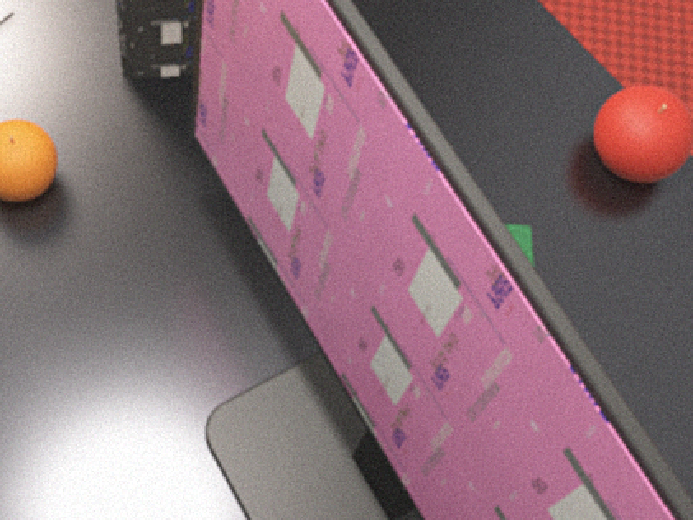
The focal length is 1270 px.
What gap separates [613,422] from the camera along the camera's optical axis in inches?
20.66

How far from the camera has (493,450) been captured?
66.0 centimetres

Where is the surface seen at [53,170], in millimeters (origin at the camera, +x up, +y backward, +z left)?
(71, -990, 232)

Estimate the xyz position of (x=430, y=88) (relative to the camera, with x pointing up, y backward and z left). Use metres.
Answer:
(0.150, -1.107, -0.073)

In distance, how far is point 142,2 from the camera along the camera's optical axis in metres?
0.965

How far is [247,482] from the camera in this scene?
94.5cm

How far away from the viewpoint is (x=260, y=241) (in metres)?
0.878

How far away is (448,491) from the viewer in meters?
0.756

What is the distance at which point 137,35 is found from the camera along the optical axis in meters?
1.007

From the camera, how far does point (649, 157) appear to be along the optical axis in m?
1.041

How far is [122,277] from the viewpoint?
1002mm

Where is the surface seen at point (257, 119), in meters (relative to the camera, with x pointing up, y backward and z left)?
(0.085, -0.759, 0.053)
